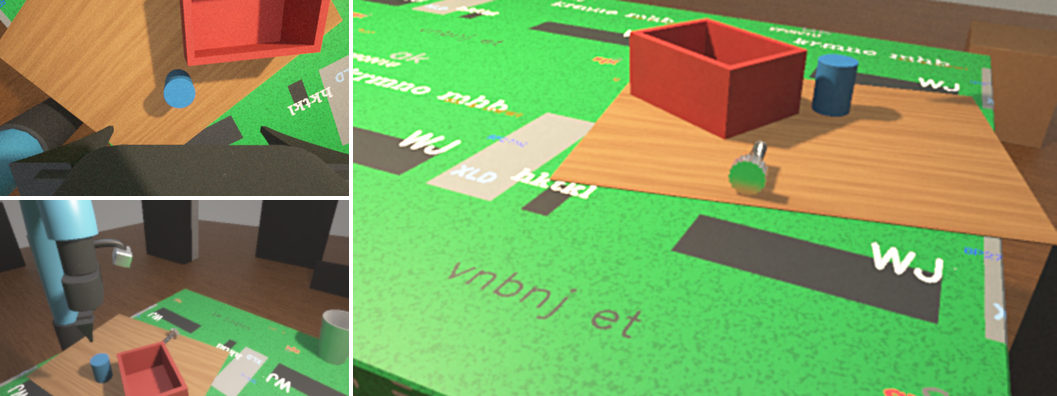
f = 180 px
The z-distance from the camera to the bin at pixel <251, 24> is 9.1 inches.
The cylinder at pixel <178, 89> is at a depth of 8.3 inches.
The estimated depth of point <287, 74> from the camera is 10.3 inches.
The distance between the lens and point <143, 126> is 11.4 inches.
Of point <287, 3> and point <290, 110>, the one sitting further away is point <290, 110>.
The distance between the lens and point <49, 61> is 9.8 inches.
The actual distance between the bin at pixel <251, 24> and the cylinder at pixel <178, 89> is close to 5.1 inches.
